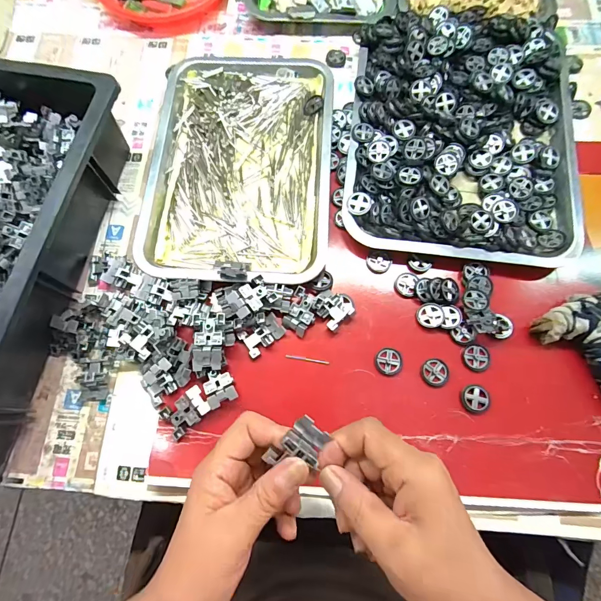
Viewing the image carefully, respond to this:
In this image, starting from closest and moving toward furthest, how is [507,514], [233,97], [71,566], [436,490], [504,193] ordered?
[436,490] < [507,514] < [504,193] < [233,97] < [71,566]

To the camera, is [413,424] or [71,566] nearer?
[413,424]

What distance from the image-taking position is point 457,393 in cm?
36.5

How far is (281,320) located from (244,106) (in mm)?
289

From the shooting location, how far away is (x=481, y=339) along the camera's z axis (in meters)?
0.38

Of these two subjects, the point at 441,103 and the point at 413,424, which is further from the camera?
the point at 441,103

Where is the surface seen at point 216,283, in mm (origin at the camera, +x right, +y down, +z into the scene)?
(-92, -18, 397)

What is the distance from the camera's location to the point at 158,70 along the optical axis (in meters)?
0.50

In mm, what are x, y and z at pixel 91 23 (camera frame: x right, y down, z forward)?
(-303, -403, 527)

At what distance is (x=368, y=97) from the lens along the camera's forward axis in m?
0.45

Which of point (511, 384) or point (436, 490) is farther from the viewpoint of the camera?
point (511, 384)

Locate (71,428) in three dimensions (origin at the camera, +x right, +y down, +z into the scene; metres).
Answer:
(-0.229, 0.128, 0.361)

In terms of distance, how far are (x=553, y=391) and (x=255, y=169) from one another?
40.7cm

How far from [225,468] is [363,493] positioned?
93 mm

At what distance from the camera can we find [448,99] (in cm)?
44.2

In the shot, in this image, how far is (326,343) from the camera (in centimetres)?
38.1

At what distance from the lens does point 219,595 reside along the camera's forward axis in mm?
216

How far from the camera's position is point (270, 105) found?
47.1 cm

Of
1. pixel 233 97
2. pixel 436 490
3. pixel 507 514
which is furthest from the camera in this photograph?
pixel 233 97

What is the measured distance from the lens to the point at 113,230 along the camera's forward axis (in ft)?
1.41

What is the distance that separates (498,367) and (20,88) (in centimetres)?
60.6

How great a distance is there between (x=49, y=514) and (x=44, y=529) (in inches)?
1.36

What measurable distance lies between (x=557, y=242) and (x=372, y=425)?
0.32 metres
